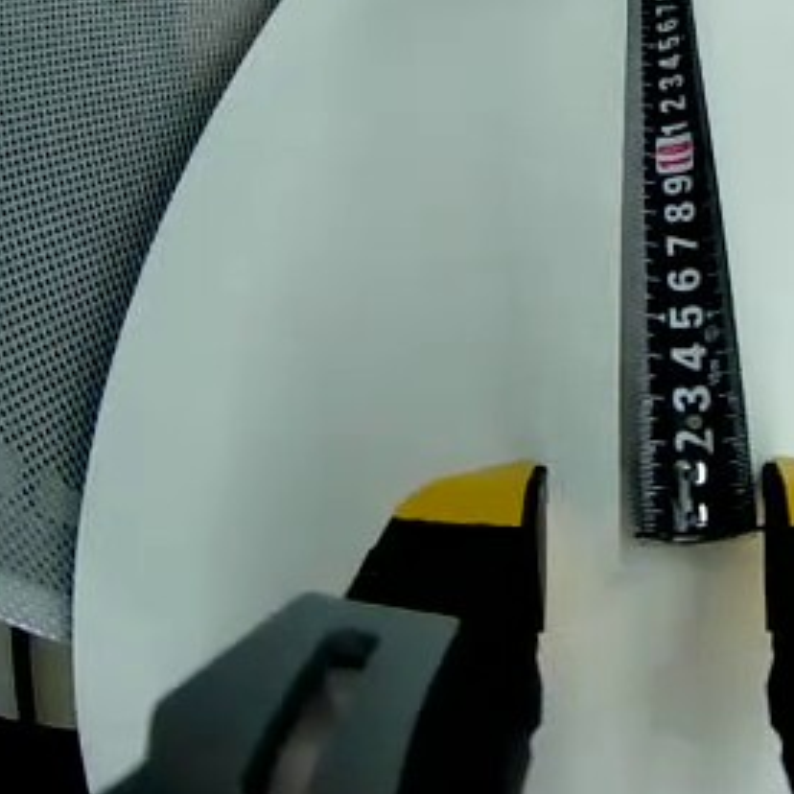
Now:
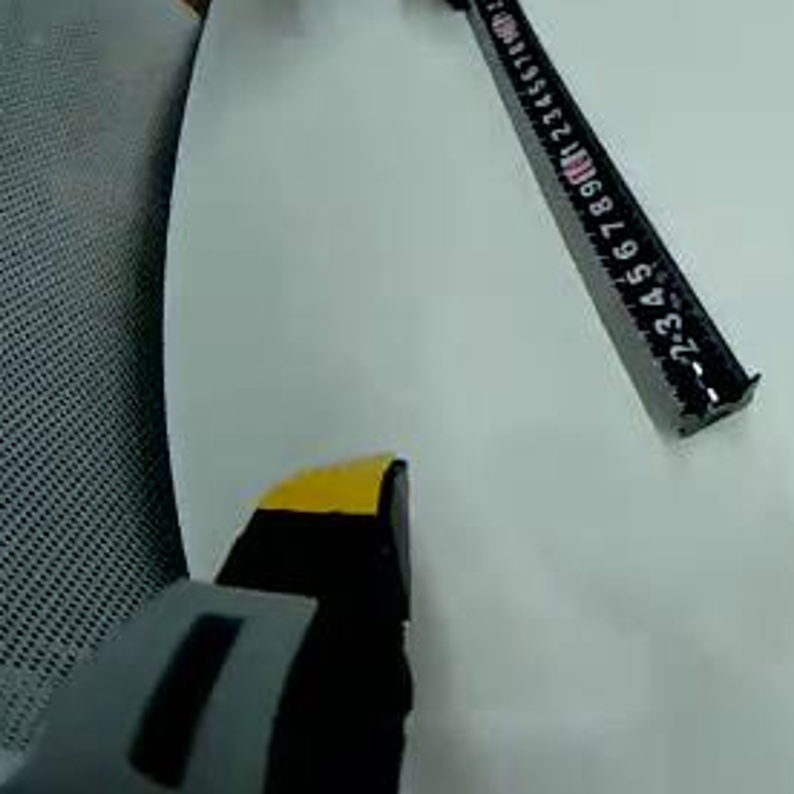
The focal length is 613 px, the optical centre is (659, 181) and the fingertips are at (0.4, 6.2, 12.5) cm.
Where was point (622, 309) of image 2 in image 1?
[646, 352]
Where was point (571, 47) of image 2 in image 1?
[728, 11]
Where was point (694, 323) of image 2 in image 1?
[724, 411]
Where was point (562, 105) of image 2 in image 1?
[687, 72]
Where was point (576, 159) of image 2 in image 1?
[676, 143]
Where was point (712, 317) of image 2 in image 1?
[758, 406]
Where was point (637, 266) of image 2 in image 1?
[688, 306]
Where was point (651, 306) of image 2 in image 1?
[682, 366]
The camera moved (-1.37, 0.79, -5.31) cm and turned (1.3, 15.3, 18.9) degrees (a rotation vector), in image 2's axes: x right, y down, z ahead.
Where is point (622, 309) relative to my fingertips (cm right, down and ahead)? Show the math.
Same point in image 1: (646, 352)
Lens distortion: small
Corrected for the turn = (646, 352) rotated by (-1.3, -15.3, -18.9) degrees = (542, 394)
Shift in y = 394 - 309 = 85 px
Pixels from centre = 394 - 181 = 213 px
Depth = (focal length * move down - pixels from centre * move ahead) / shift = (613 * 0.79 - 213 * (-5.31)) / 85 = (484.27 - (-1131.03)) / 85 = 1615.3 / 85 = 19.0 cm
Right of the camera = (x - centre x) * depth / focal length = (622 - 659) * 19.0 / 613 = -1.1 cm
Down from the camera = (y - centre y) * depth / focal length = (309 - 181) * 19.0 / 613 = 4.0 cm
Offset = (right, down, depth) - fingertips = (-1.1, 4.0, 19.0) - (0.4, 6.2, 12.5) = (-1.5, -2.2, 6.5) cm
Between the fingers? no
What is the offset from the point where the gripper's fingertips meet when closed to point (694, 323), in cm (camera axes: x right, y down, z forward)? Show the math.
Same point in image 1: (724, 411)
Lens distortion: small
Corrected for the turn = (724, 411) rotated by (-1.3, -15.3, -18.9) degrees = (636, 418)
Shift in y = 418 - 323 = 95 px
Pixels from centre = 418 - 181 = 237 px
Depth = (focal length * move down - pixels from centre * move ahead) / shift = (613 * 0.79 - 237 * (-5.31)) / 95 = (484.27 - (-1258.47)) / 95 = 1742.74 / 95 = 18.3 cm
Right of the camera = (x - centre x) * depth / focal length = (694 - 659) * 18.3 / 613 = 1.0 cm
Down from the camera = (y - centre y) * depth / focal length = (323 - 181) * 18.3 / 613 = 4.2 cm
Offset = (right, down, depth) - fingertips = (1.0, 4.2, 18.3) - (0.4, 6.2, 12.5) = (0.6, -2.0, 5.8) cm
Between the fingers? no
